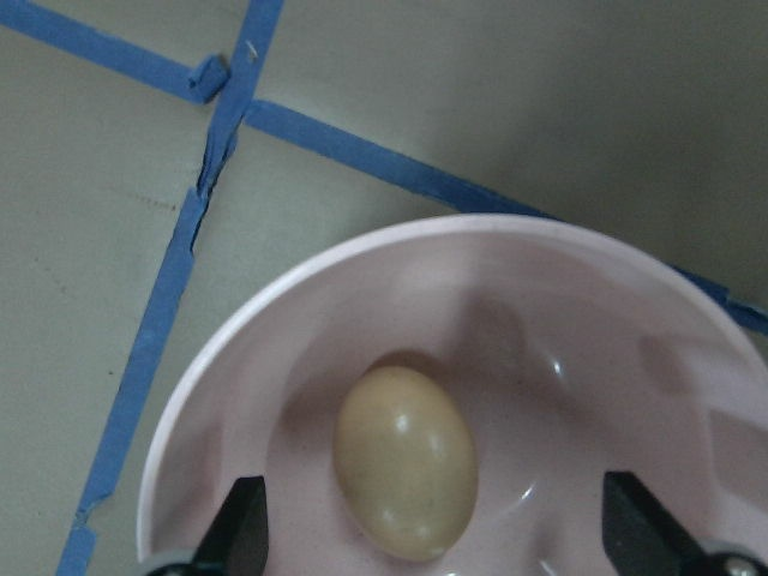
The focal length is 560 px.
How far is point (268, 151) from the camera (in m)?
0.18
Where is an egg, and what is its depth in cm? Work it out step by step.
Location: (403, 447)
Edges: (334, 463), (477, 463)
Apparent size = 477 - 334 = 143 px
Actual size ≈ 4.3 cm
Distance from the camera = focal length * actual size / apparent size = 560 * 4.3 / 143 = 16.8 cm
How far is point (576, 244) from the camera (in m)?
0.12
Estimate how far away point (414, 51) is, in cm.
17.3
